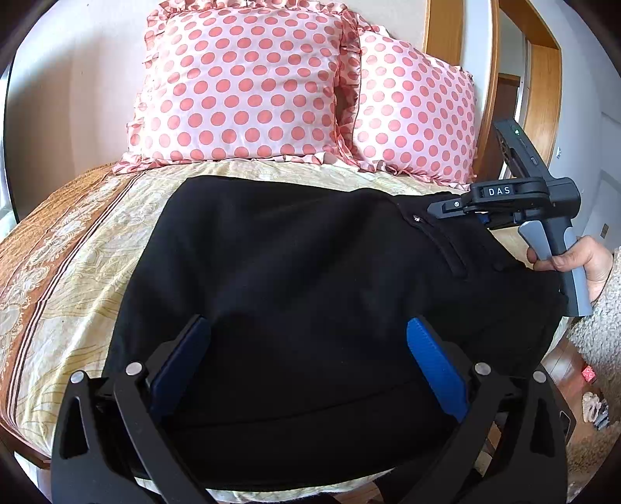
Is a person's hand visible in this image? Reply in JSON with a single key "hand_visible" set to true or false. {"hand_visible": true}
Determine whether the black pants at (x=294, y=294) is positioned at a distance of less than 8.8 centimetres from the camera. No.
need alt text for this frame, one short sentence A gripper camera's view of black fabric spread on a bed, with a hand holding a second gripper at right.
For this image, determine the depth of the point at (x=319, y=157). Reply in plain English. Along the camera's viewing axis, the point at (x=319, y=157) is 43.8 centimetres out.
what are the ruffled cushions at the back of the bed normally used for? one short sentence They're normally used to support the head while lying down or sleeping.
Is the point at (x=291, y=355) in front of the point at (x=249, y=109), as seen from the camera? Yes.
